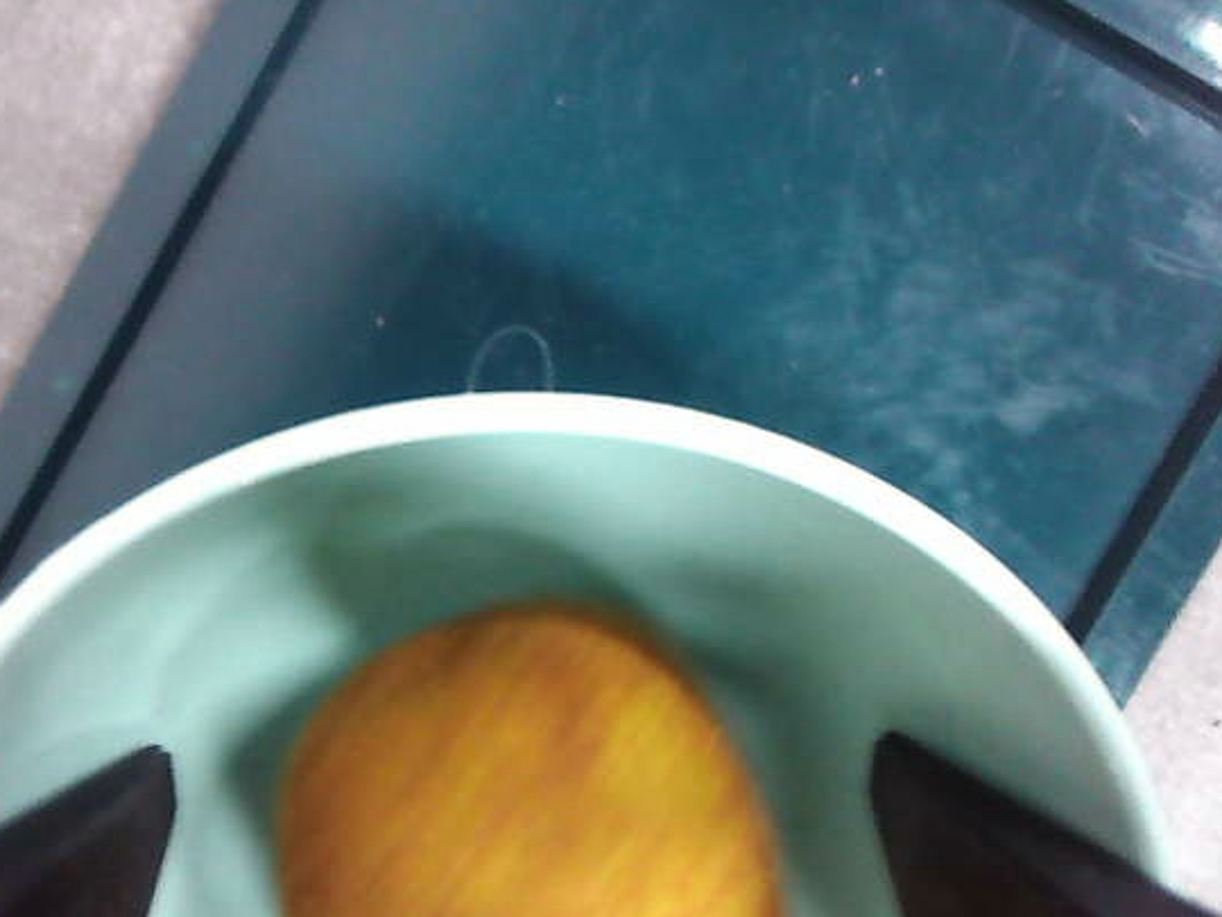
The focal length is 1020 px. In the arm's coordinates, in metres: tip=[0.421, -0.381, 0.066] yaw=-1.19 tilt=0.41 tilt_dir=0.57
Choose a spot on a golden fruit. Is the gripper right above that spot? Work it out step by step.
Golden fruit: at (535, 847)
Spot straight below the gripper: (536, 769)
Offset right in the picture ~ 0.000 m
Offset up in the picture ~ -0.004 m
Picture right, in the arm's axes = (cos(yaw), sin(yaw)) = (cos(-1.19), sin(-1.19)) = (0.372, -0.928)
Picture up, in the arm's axes = (-sin(yaw), cos(yaw)) = (0.928, 0.372)
Move = offset right * picture right + offset up * picture up = 0.000 * (0.372, -0.928) + (-0.004) * (0.928, 0.372) = (-0.004, -0.001) m
New position = tip + move = (0.421, -0.381) + (-0.004, -0.001) = (0.417, -0.382) m
Distance to move = sqrt((-0.004)**2 + (-0.001)**2) = 0.004 m
Lined up (within 0.02 m)? 0.004 < 0.02, so yes
